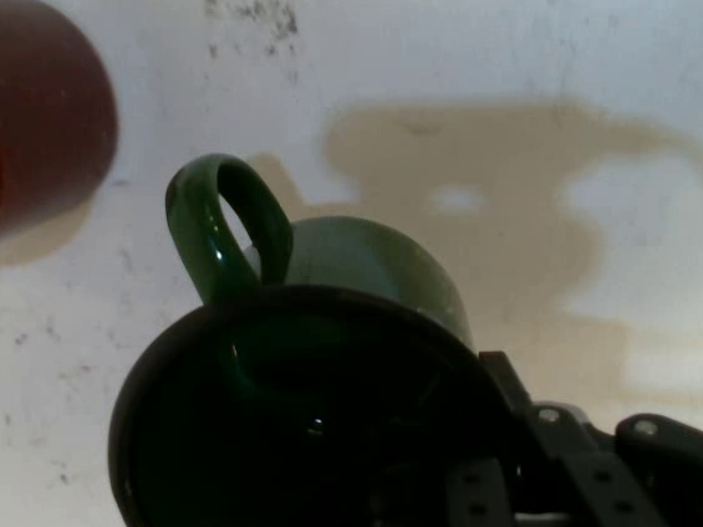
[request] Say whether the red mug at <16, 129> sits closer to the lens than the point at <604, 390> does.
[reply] yes
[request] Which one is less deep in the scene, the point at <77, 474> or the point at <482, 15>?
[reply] point at <482, 15>
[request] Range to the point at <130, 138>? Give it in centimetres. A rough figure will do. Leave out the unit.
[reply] 29
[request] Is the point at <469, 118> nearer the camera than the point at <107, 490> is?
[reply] yes
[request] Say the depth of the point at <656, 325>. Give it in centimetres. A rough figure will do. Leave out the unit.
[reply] 28
